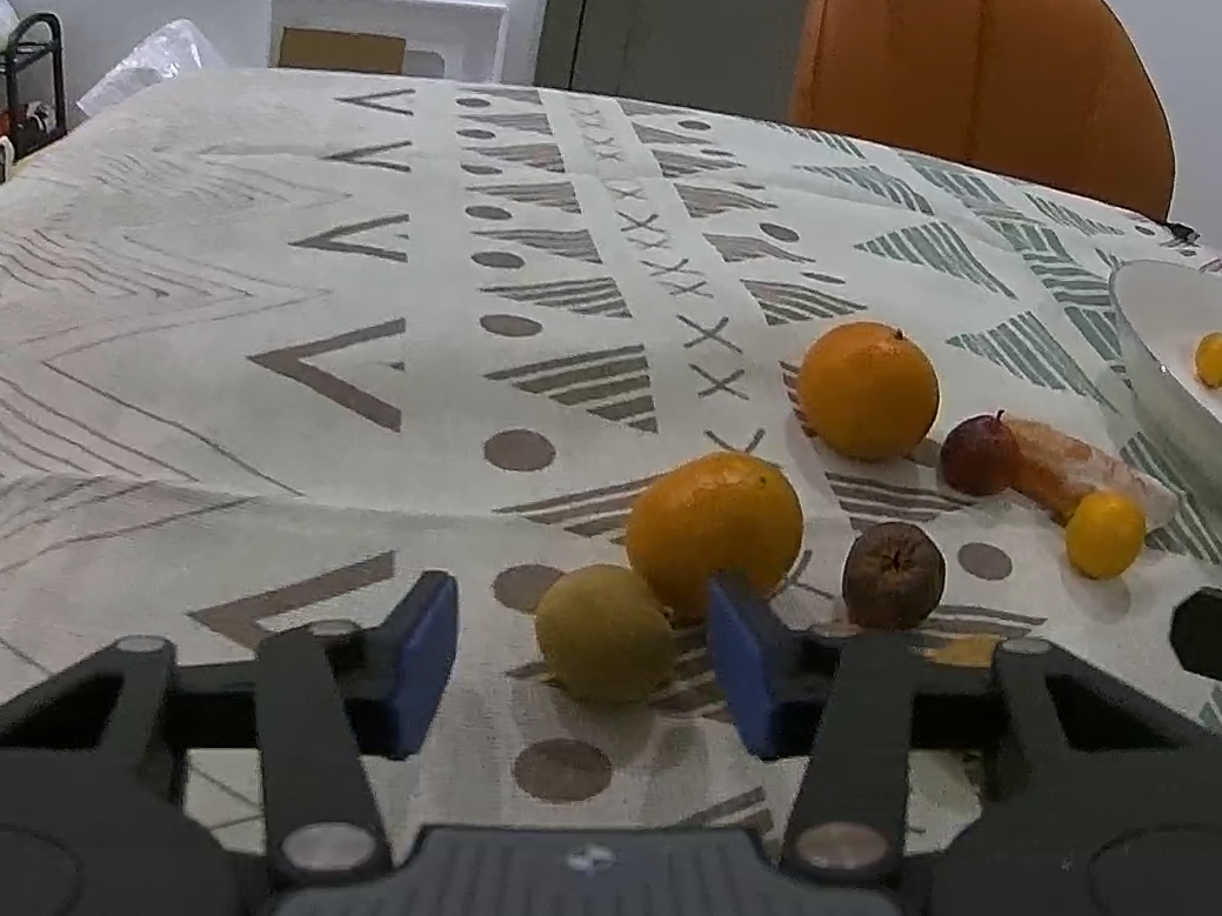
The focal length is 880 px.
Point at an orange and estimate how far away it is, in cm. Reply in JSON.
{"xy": [866, 380], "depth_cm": 23.9}
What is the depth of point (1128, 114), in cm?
75.9
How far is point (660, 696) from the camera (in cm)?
17.2
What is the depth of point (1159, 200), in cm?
76.4
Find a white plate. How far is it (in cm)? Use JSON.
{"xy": [1173, 306], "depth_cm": 34.2}
